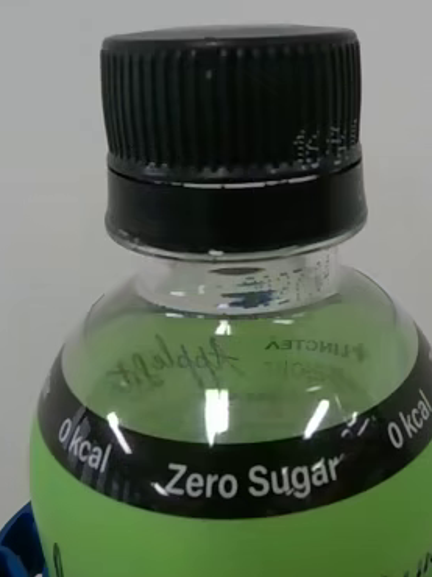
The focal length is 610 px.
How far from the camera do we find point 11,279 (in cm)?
22.2

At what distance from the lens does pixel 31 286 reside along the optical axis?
222 millimetres

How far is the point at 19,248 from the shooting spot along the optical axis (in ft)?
0.716

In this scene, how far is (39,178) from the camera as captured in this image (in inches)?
8.25

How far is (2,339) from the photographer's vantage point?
230 mm

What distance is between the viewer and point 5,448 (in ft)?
0.808

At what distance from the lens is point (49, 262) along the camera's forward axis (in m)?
0.218
